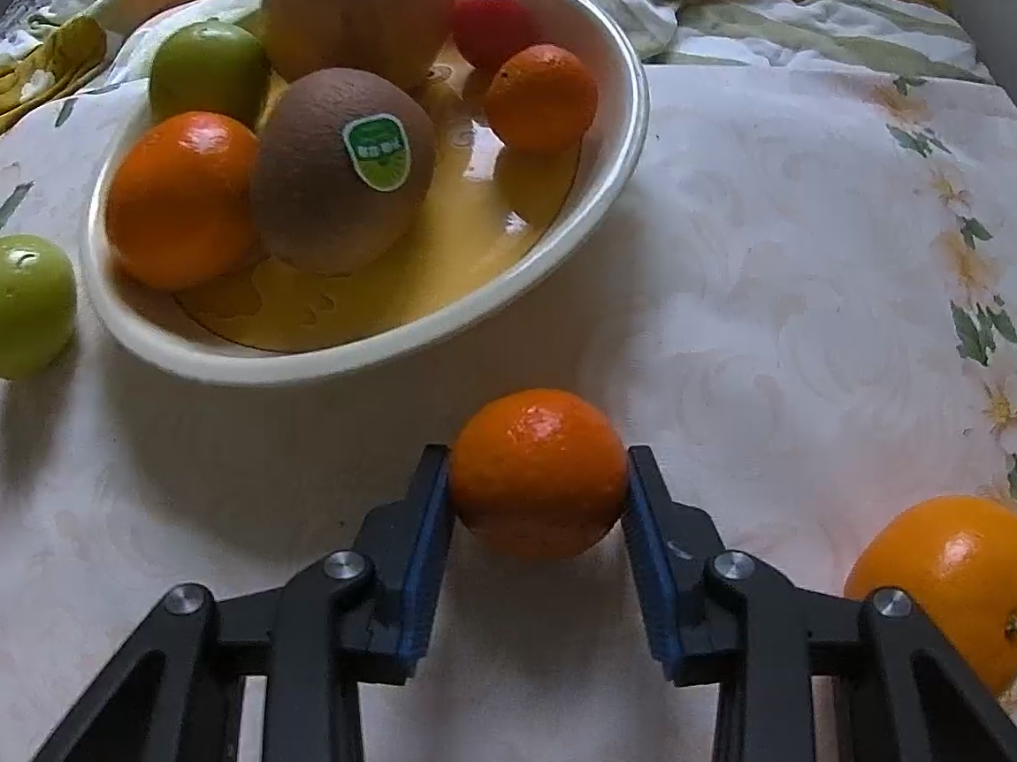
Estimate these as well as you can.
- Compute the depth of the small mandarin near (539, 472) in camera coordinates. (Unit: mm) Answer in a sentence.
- From where the picture was taken, the small mandarin near (539, 472) is about 99 mm away.
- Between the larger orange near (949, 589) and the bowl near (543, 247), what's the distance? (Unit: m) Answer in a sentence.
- The vector from the larger orange near (949, 589) to the bowl near (543, 247) has a length of 0.119 m.
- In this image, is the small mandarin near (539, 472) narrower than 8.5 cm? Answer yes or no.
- yes
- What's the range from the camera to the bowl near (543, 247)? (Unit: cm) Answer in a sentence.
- The camera sees the bowl near (543, 247) at a depth of 12.5 cm.
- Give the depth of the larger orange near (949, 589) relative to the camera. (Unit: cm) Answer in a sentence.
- Relative to the camera, the larger orange near (949, 589) sits at a depth of 7.6 cm.
